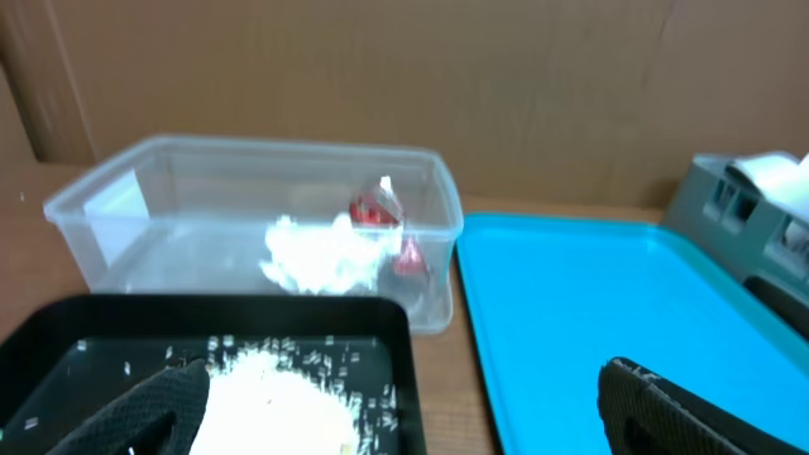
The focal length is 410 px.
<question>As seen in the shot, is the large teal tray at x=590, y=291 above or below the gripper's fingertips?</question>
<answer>above</answer>
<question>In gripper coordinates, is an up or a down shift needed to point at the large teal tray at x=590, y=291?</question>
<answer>down</answer>
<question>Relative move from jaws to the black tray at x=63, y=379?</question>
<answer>24.2 cm to the left, 15.1 cm down, 14.0 cm forward</answer>
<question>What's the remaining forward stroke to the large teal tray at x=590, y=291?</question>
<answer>29.2 cm</answer>
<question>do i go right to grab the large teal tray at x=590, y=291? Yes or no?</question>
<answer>yes</answer>
